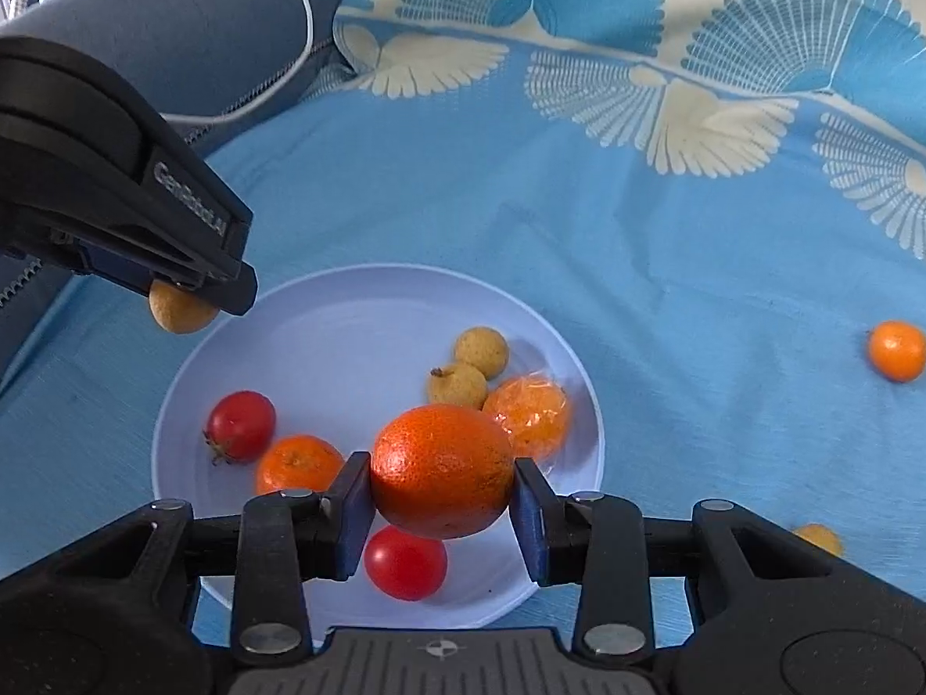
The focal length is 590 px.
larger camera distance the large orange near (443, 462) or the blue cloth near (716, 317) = the blue cloth
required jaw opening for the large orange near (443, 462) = 30mm
